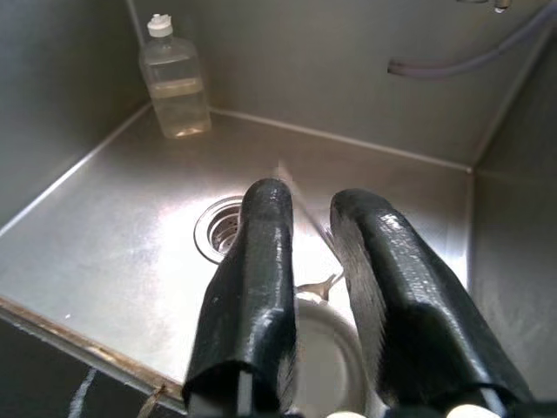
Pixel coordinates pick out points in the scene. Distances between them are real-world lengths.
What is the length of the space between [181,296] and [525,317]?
29.5 centimetres

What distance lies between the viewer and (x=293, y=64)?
45.5 cm

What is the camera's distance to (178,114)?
50.3 centimetres

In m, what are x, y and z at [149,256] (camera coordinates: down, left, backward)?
(0.060, 0.143, -0.390)

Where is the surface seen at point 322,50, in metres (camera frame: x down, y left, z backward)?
(-0.186, -0.055, -0.426)

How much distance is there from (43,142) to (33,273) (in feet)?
0.514

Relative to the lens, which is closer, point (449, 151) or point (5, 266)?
point (5, 266)

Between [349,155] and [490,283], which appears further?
[349,155]

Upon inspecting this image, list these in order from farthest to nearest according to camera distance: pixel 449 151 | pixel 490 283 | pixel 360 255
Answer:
pixel 449 151
pixel 490 283
pixel 360 255

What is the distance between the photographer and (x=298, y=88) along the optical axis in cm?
47.7

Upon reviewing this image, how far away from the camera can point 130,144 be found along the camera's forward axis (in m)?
0.517

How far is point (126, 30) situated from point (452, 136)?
0.456 metres

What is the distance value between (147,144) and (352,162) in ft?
0.987

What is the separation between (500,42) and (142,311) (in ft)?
1.455

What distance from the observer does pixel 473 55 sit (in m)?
0.361

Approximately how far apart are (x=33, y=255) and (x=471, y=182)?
53.8 cm

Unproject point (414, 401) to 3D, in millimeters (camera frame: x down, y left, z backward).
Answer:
(38, -26, -66)

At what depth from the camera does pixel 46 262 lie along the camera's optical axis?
38.7 centimetres

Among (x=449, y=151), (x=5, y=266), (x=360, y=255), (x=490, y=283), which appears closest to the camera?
(x=360, y=255)

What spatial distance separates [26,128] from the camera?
39.9 cm

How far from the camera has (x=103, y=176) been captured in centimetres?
47.3

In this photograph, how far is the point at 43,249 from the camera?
1.306ft

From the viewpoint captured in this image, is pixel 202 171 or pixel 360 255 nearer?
pixel 360 255
